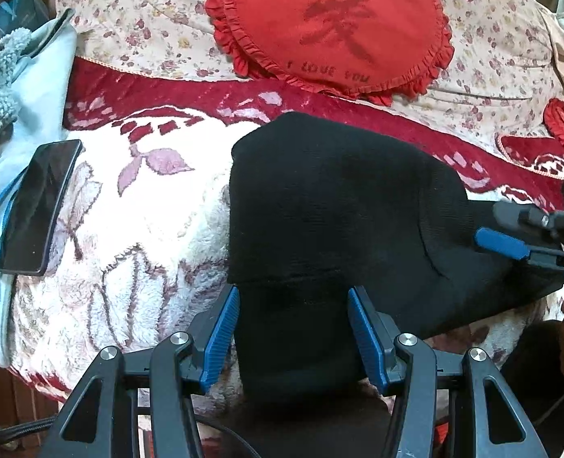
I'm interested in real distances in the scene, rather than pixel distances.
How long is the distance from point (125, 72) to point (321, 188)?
0.393 m

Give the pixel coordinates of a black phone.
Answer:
[38, 206]

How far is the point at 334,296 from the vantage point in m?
0.116

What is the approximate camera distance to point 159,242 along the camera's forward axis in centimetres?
16.7

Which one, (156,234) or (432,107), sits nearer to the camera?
(156,234)

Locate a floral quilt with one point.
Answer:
(141, 23)

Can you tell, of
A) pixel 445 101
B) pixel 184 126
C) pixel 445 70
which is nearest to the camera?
pixel 184 126

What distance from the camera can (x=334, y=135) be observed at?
132 millimetres

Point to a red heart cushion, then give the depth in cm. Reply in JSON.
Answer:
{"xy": [332, 27], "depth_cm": 27.8}

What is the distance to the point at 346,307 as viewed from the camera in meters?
0.116

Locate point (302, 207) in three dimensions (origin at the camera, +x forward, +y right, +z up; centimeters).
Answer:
(12.0, 1.0, 1.0)

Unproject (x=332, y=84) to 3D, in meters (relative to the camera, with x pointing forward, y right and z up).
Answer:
(0.358, 0.081, 0.239)

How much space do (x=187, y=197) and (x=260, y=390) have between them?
146 mm

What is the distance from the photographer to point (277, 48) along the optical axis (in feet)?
1.021

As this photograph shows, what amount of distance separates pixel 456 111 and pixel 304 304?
0.592 metres

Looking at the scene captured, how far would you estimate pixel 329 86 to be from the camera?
0.367 metres

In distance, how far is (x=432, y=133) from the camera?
306mm

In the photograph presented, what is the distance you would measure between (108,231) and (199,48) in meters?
0.407

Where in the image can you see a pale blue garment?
(24, 100)

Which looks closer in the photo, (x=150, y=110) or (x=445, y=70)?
(x=150, y=110)

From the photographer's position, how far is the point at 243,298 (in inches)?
4.58
